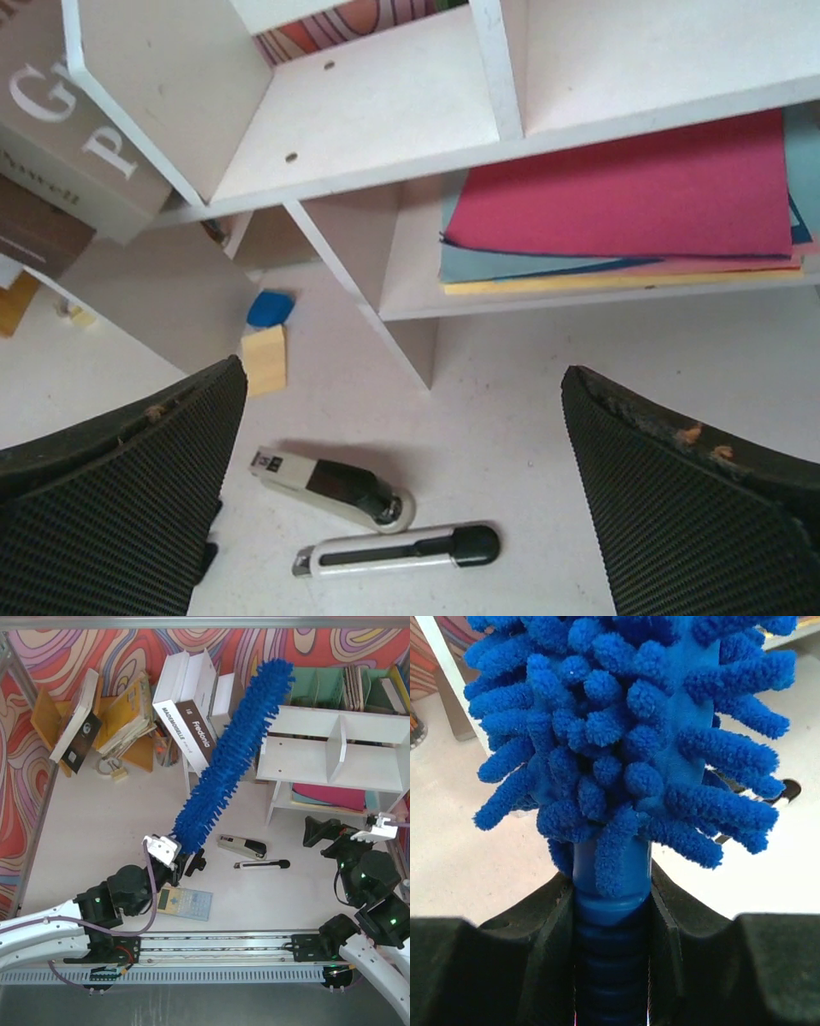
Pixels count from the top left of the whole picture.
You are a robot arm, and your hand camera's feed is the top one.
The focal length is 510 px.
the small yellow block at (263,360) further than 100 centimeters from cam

No

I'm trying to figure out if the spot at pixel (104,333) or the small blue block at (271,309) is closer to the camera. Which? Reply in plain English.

Closer: the small blue block at (271,309)

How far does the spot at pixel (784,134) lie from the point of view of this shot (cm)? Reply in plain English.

32.3 centimeters, roughly.

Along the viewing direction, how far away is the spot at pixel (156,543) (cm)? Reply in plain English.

Somewhere near 9.8 centimeters.

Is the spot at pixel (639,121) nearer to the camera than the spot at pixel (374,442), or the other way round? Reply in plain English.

That would be the spot at pixel (639,121).

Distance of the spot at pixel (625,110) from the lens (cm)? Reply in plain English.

21.6 centimeters, roughly.

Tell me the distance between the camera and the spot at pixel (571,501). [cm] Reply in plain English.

Close to 36.7 centimeters.

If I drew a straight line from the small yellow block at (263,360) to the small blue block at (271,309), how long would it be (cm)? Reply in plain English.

It comes to 6.2 centimeters.

